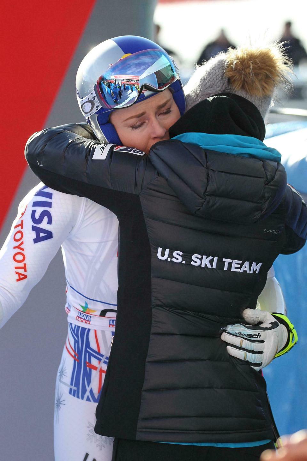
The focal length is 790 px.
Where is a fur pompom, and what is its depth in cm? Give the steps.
Pixel: (257, 69)
Edge pixels: (225, 69), (291, 69)
Apparent size = 291 − 225 = 66 px
Physical size ≈ 15.8 cm
Depth = focal length × physical size ÷ apparent size = 790 × 15.8 ÷ 66 = 189.1 cm
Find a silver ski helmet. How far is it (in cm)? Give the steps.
Pixel: (123, 80)
Edge pixels: (78, 105), (169, 56)
Apparent size = √((169 − 78)² + (105 − 56)²) = 103 px
Physical size ≈ 23.8 cm
Depth = focal length × physical size ÷ apparent size = 790 × 23.8 ÷ 103 = 182.5 cm
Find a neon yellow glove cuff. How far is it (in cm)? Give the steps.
Pixel: (290, 333)
Edge pixels: (282, 314), (289, 350)
Apparent size = √((289 − 282)² + (350 − 314)²) = 37 px
Physical size ≈ 8.6 cm
Depth = focal length × physical size ÷ apparent size = 790 × 8.6 ÷ 37 = 183.6 cm
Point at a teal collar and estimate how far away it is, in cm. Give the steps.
Pixel: (231, 144)
Edge pixels: (171, 138), (280, 154)
Apparent size = √((280 − 171)² + (154 − 138)²) = 110 px
Physical size ≈ 22.7 cm
Depth = focal length × physical size ÷ apparent size = 790 × 22.7 ÷ 110 = 163.0 cm
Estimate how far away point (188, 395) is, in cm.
161.6
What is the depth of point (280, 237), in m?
1.735
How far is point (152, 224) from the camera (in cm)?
162.4
